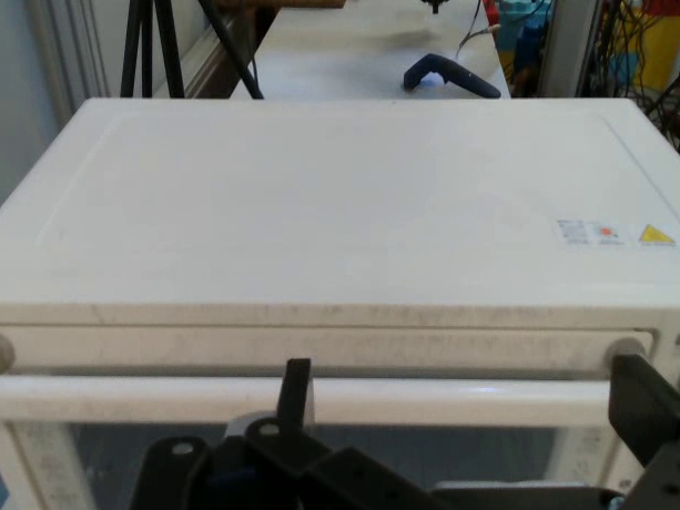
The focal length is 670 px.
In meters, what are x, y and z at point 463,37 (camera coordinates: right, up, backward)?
(0.312, 0.553, -1.715)

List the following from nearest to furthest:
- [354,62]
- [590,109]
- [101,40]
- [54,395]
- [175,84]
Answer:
[54,395] < [590,109] < [175,84] < [101,40] < [354,62]

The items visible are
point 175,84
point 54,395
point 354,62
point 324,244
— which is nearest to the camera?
point 54,395

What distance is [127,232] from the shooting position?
43.6cm

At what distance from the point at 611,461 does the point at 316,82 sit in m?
1.17

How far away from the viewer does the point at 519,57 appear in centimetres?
221.6

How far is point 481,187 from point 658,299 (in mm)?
148

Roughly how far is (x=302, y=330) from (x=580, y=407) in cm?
15.4

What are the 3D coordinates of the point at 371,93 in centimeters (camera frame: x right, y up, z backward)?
(6.5, 34.1, -141.7)

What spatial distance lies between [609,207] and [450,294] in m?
0.15

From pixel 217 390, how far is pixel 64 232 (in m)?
0.17

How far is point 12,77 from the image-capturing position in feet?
3.62

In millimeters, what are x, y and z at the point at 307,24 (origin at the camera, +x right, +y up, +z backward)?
(-87, 623, -1826)

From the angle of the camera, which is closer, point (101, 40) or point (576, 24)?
point (101, 40)

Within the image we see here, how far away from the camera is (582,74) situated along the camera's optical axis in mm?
2044

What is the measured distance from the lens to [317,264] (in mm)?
407

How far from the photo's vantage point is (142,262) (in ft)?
1.35

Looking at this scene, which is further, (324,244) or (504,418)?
(324,244)

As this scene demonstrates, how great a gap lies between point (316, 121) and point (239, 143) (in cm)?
7.5

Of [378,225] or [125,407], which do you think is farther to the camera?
[378,225]

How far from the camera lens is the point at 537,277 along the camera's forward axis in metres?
0.39

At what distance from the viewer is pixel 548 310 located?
0.38 meters

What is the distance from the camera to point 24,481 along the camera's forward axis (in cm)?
46.9
